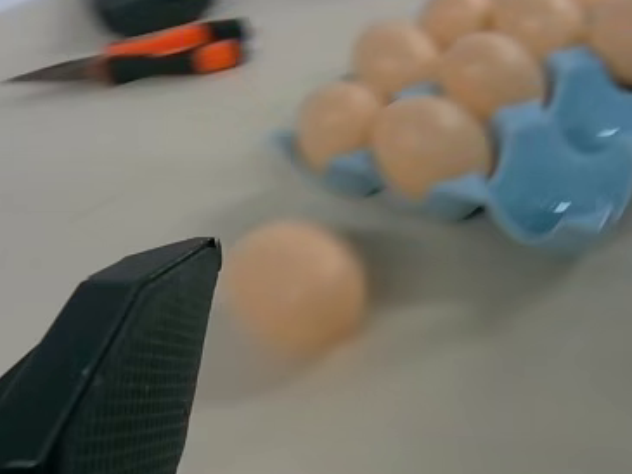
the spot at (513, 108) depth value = 24.6 centimeters
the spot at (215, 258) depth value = 10.5 centimeters
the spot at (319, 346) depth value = 22.3 centimeters
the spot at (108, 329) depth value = 7.1 centimeters
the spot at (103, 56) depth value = 46.3 centimeters
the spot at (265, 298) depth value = 20.8 centimeters
